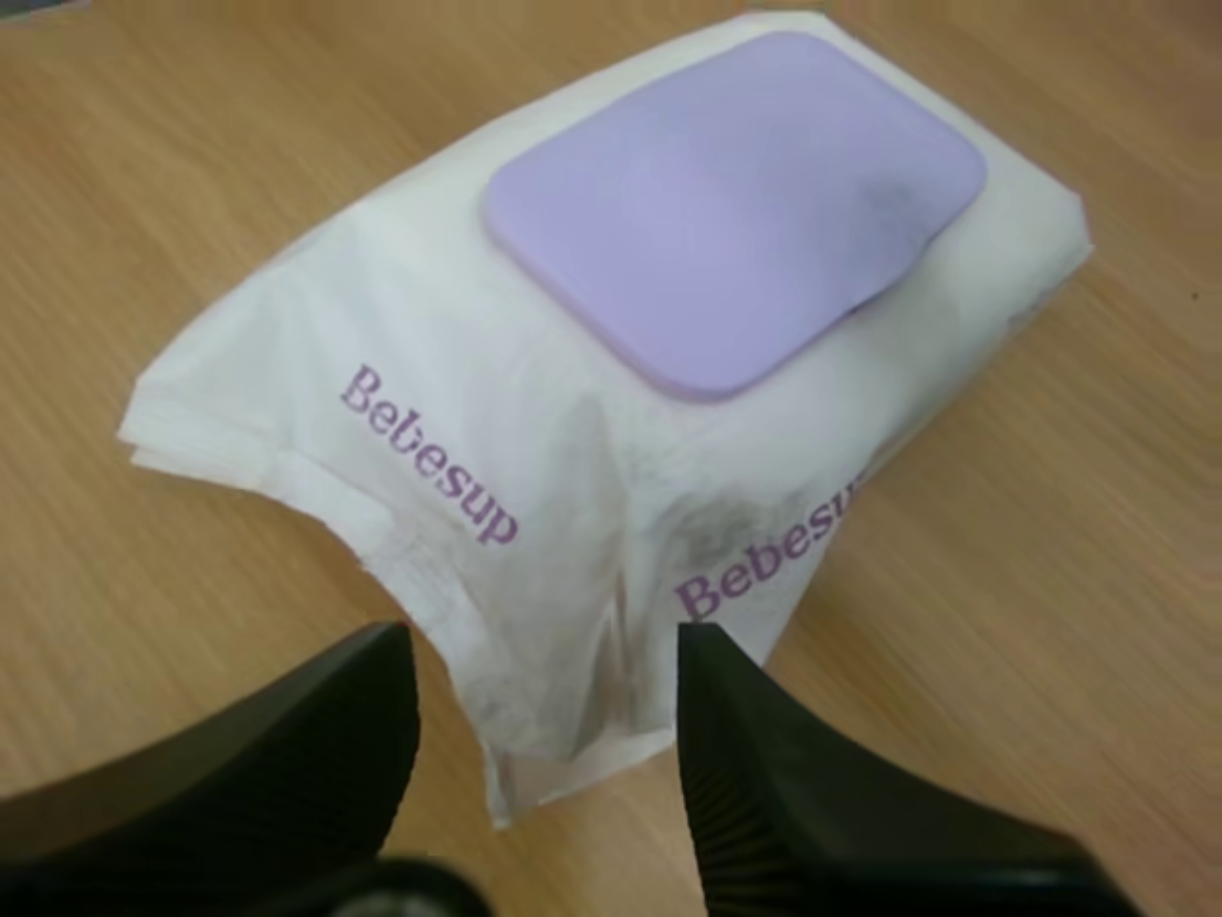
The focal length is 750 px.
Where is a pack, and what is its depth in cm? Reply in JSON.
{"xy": [573, 476], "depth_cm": 12.8}
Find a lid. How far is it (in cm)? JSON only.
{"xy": [734, 203], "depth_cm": 14.9}
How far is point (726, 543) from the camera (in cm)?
13.5
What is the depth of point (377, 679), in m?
0.092
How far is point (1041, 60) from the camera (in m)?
0.350
